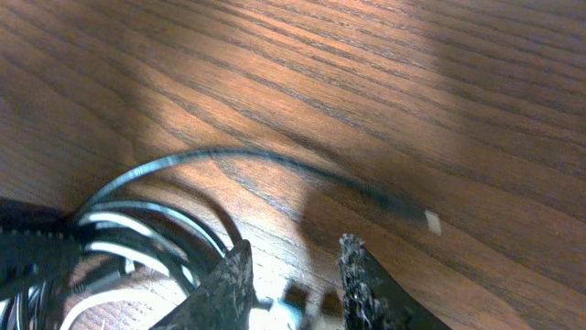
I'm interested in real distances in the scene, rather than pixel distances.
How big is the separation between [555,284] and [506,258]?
1.8cm

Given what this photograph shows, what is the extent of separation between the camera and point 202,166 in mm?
141

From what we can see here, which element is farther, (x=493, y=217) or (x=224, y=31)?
(x=224, y=31)

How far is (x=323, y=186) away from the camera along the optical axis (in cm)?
13.1

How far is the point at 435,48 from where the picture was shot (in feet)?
0.428

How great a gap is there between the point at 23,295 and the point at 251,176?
10.7 cm

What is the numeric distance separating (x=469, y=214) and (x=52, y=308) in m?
0.194

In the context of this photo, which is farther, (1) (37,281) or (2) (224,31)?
(2) (224,31)

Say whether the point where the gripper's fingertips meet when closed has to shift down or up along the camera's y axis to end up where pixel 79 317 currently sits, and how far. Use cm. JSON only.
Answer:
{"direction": "down", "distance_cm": 3.9}

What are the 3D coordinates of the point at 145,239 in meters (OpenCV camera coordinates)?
(-0.069, 0.036, 0.141)

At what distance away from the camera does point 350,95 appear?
0.134 metres

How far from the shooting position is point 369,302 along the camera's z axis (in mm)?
67

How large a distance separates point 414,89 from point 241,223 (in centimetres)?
9.7

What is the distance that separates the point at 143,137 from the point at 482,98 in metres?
0.157

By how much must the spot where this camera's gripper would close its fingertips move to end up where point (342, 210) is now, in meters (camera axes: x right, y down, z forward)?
(0.023, -0.015, 0.033)

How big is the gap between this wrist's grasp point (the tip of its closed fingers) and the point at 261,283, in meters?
0.041

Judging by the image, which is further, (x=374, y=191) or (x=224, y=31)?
(x=224, y=31)

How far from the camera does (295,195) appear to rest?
0.132m

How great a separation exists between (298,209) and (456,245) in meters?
0.066

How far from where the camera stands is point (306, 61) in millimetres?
139

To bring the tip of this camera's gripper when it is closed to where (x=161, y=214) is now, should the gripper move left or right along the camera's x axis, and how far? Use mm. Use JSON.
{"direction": "left", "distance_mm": 61}

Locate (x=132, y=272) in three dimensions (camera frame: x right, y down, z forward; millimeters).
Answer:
(-75, 52, 140)

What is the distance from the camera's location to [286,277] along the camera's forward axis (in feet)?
0.421

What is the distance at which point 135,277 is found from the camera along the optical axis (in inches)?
5.49

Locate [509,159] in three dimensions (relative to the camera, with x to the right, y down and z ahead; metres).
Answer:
(0.089, -0.001, 0.120)
